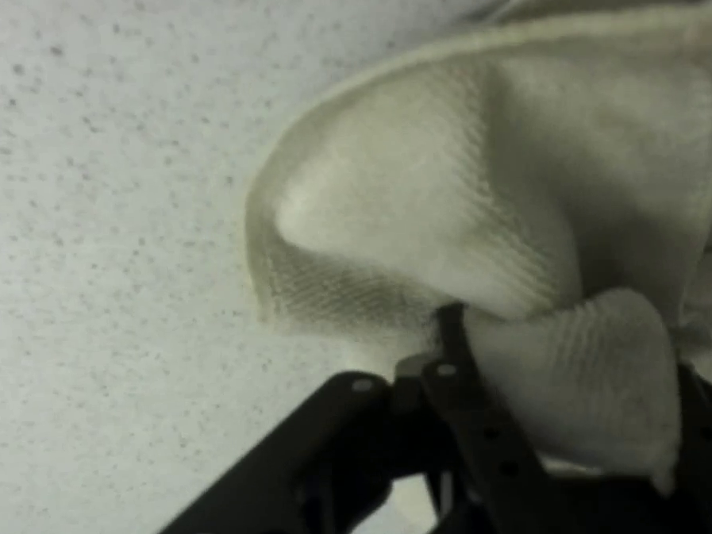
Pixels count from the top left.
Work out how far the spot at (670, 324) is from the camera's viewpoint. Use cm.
I'd say 14.9 cm.
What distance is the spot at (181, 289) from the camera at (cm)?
It's roughly 16.9 cm from the lens.
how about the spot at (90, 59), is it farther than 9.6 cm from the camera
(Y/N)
Y.
